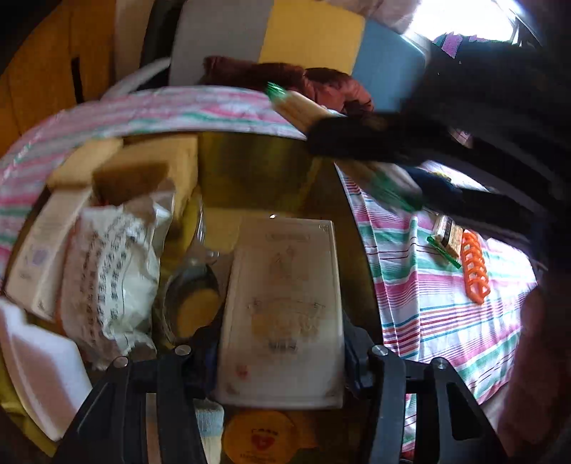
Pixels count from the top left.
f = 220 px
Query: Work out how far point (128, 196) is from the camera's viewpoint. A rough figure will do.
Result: 124 mm
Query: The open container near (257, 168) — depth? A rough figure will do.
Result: 203 mm
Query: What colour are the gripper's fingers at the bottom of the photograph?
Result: The gripper's fingers are black.
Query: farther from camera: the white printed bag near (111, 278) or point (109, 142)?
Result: point (109, 142)
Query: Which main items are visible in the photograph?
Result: Gripper fingers, an open bin, packages and a striped cloth.
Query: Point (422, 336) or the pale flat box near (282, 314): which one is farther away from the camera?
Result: point (422, 336)
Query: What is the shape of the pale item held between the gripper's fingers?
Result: The item is a rectangular block.
